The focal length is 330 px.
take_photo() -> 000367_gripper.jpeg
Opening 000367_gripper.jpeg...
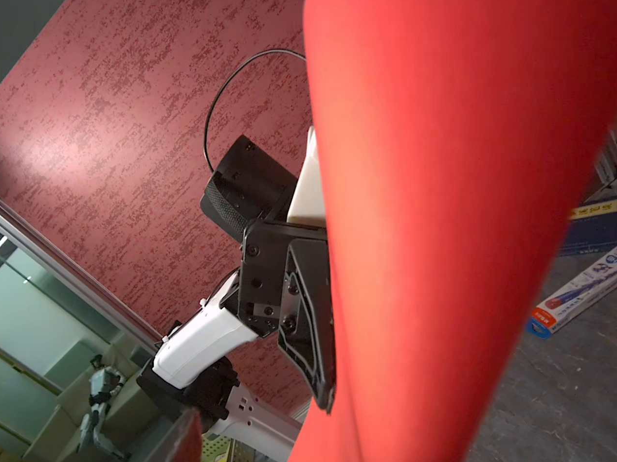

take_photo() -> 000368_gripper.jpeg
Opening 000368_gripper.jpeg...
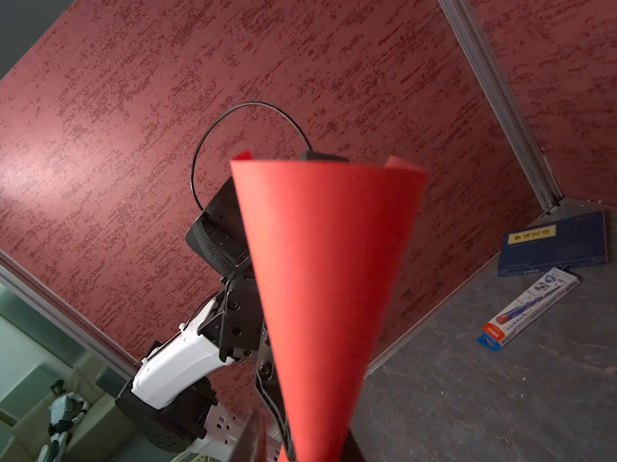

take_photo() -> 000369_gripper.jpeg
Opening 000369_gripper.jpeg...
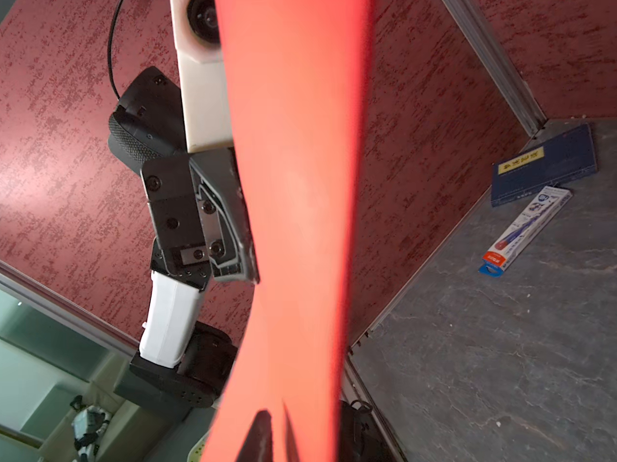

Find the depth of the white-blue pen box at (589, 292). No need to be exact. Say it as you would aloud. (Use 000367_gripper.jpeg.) Five hundred seventy-three millimetres.
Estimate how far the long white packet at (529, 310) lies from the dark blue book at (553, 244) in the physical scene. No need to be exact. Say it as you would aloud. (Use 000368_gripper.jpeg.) One hundred sixty-nine millimetres.
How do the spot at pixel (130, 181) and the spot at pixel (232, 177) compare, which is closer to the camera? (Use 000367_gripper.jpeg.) The spot at pixel (232, 177).
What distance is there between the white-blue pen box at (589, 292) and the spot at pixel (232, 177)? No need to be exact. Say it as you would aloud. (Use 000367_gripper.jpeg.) Six hundred thirty-seven millimetres.
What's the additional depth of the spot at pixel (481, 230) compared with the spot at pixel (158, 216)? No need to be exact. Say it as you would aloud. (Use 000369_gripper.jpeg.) Five hundred eighty-two millimetres.
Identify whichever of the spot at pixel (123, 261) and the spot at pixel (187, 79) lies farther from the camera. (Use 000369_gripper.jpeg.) The spot at pixel (123, 261).
